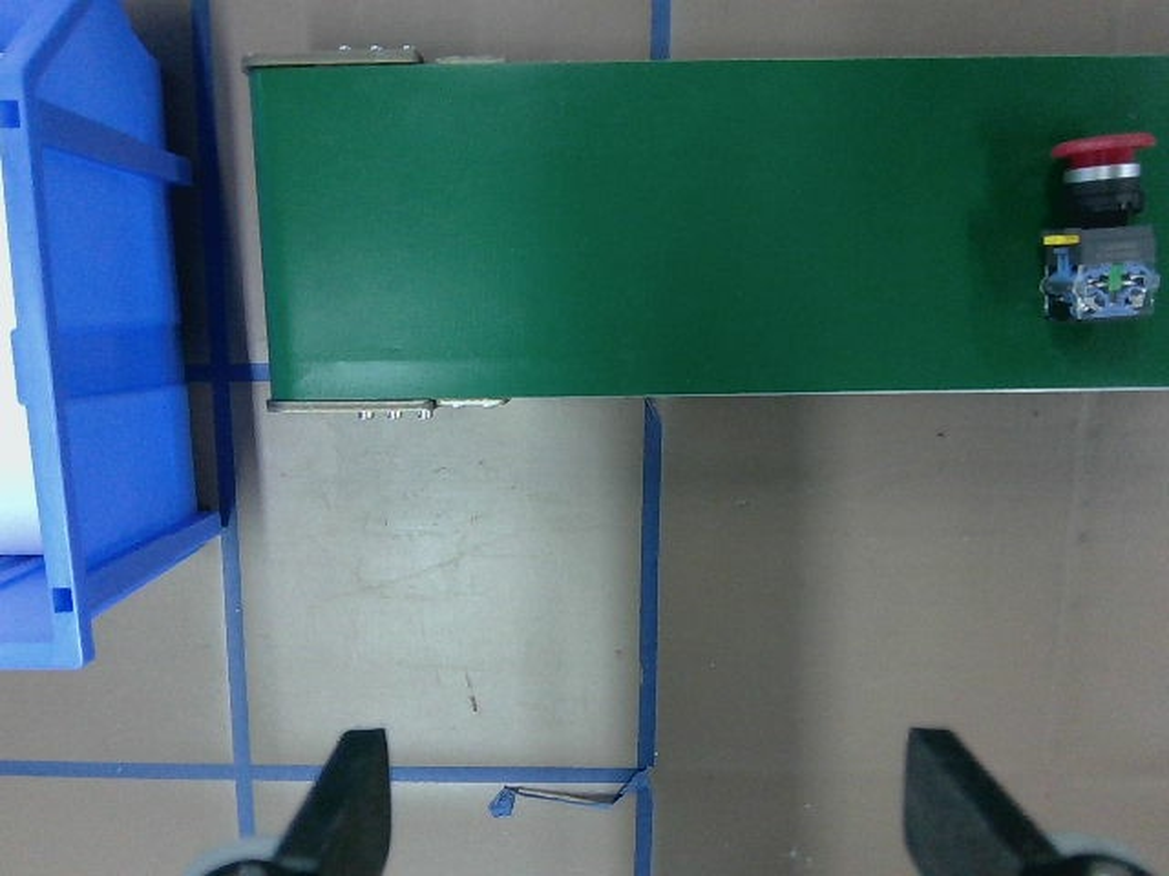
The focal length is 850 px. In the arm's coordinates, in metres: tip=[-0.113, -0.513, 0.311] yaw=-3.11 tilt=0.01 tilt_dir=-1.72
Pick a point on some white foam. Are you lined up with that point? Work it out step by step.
White foam: pixel (19, 491)
Spot straight below the gripper: (614, 485)
Offset right in the image ≈ -0.316 m
Offset up in the image ≈ 0.009 m
Image right, in the arm's axes = (cos(yaw), sin(yaw)) = (cos(-3.11), sin(-3.11)) = (-1.000, -0.032)
Image up, in the arm's axes = (-sin(yaw), cos(yaw)) = (0.032, -1.000)
Move = offset right × image right + offset up × image up = -0.316 × (-1.000, -0.032) + 0.009 × (0.032, -1.000) = (0.316, 0.001) m
Goal = tip + move = (-0.113, -0.513) + (0.316, 0.001) = (0.203, -0.512) m
Length of the move = √(0.316² + 0.001²) = 0.316 m
Lined up (within 0.02 m)? 0.316 ≥ 0.02, so no
